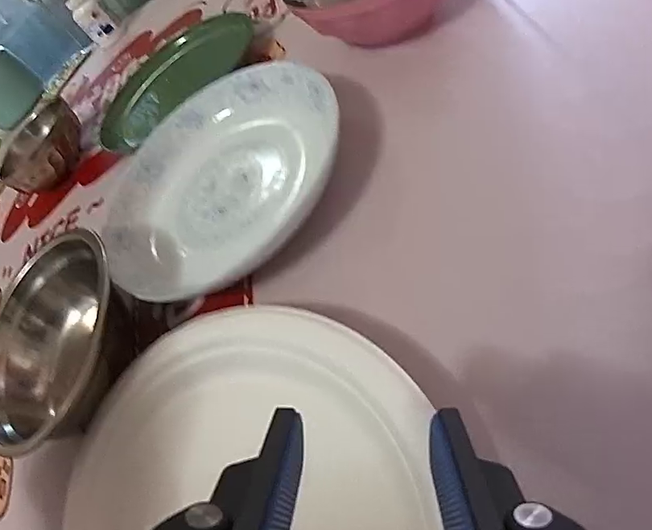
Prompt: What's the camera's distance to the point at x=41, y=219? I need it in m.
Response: Approx. 0.452 m.

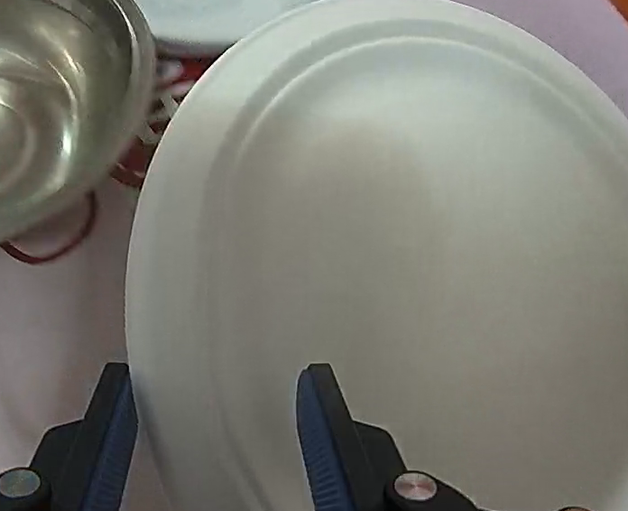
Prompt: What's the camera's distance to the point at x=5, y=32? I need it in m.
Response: Approx. 0.203 m.

